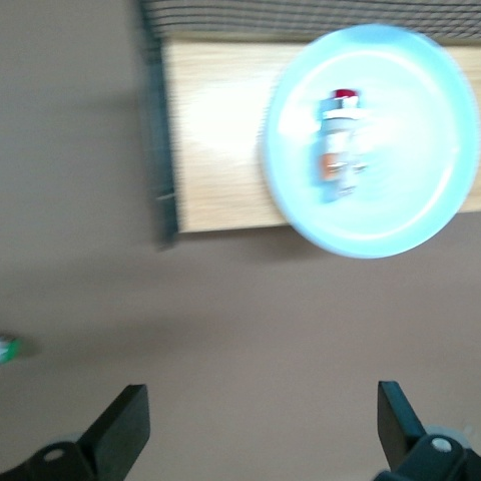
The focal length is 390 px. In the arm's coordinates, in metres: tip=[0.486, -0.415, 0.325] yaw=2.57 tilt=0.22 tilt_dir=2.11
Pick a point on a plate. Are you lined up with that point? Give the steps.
Plate: pixel (417, 97)
Going straight down, the gripper lands at: (228, 248)
Offset right in the picture ~ 0.157 m
Offset up in the picture ~ 0.152 m
Picture right, in the arm's axes = (cos(yaw), sin(yaw)) = (cos(2.57), sin(2.57)) = (-0.841, 0.541)
Picture up, in the arm's axes = (-sin(yaw), cos(yaw)) = (-0.541, -0.841)
Move = offset right * picture right + offset up * picture up = 0.157 * (-0.841, 0.541) + 0.152 * (-0.541, -0.841) = (-0.214, -0.043) m
Goal = tip + move = (0.486, -0.415) + (-0.214, -0.043) = (0.272, -0.458) m
Distance to move = sqrt((-0.214)**2 + (-0.043)**2) = 0.218 m
Lined up (within 0.02 m)? 0.218 >= 0.02, so no
